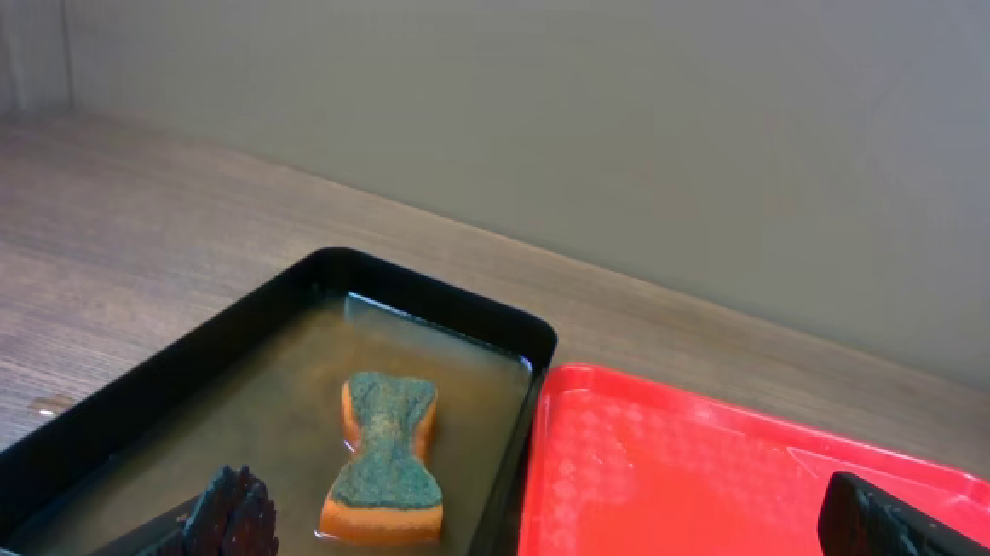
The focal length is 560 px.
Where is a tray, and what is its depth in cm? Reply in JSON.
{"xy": [229, 401], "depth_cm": 30.4}
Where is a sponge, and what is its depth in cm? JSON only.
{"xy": [384, 500], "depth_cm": 25.0}
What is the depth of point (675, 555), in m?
0.31
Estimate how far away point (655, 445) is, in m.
0.39
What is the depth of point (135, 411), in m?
0.26
